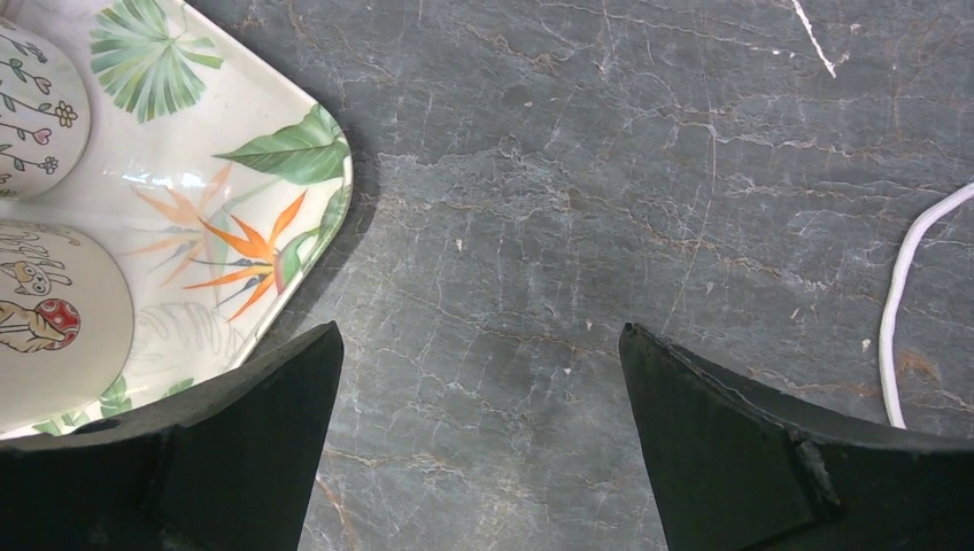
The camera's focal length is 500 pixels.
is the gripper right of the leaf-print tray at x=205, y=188 yes
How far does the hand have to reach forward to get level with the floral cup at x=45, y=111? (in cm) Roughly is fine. Still 12 cm.
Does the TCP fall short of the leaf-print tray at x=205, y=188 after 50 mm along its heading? yes
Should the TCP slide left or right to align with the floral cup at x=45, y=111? I'd say left.
